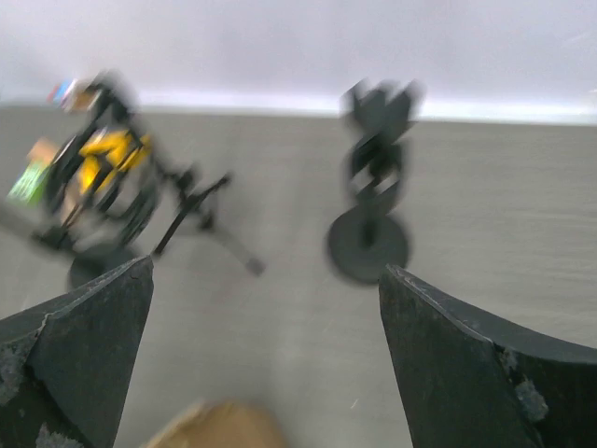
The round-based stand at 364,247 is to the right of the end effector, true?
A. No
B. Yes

B. Yes

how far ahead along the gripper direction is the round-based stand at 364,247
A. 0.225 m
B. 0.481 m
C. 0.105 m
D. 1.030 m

A. 0.225 m

